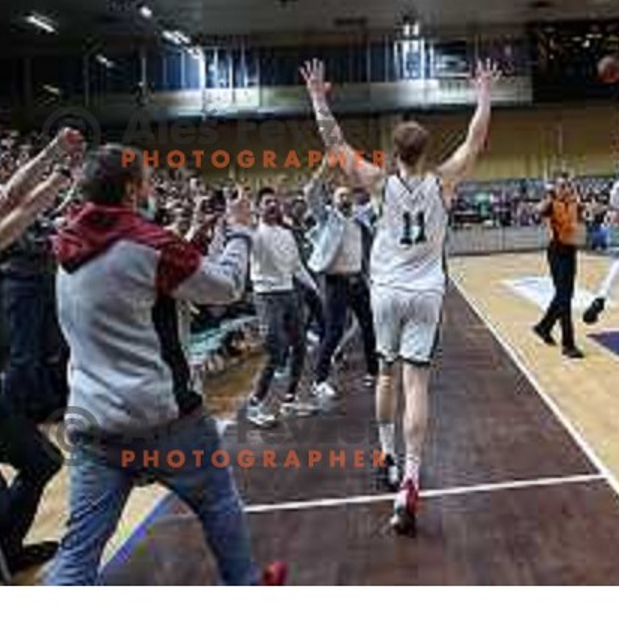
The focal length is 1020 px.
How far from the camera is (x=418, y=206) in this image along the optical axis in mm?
4141

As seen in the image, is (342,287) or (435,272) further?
(342,287)

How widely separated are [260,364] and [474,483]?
11.8 feet

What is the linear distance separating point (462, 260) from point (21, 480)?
3.63m

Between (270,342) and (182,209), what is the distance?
2568 millimetres

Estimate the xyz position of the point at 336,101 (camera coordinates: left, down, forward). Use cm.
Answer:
(-16, -122, 593)

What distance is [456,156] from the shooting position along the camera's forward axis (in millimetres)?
4090

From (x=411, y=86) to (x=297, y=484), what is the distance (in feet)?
8.46

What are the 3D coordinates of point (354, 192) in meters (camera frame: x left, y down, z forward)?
(-0.32, -0.83, 7.17)

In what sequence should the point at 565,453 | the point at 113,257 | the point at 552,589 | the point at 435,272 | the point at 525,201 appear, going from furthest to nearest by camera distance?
the point at 525,201, the point at 565,453, the point at 435,272, the point at 552,589, the point at 113,257

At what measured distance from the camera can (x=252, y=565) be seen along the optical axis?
10.2 feet

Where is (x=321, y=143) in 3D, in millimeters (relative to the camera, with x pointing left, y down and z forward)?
(-58, -799, 4874)

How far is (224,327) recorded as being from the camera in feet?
25.7

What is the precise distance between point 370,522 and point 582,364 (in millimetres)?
3613

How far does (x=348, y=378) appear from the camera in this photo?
7.96 m

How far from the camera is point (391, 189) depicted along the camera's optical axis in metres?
4.16

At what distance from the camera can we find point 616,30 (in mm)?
5064

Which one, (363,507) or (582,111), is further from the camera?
(582,111)

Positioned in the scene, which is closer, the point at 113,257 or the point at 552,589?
the point at 113,257

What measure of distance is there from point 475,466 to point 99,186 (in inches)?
116

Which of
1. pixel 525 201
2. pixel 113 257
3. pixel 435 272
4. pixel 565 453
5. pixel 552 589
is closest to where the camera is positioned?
pixel 113 257

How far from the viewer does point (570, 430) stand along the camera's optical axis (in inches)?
223

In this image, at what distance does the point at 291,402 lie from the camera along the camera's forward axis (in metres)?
6.66
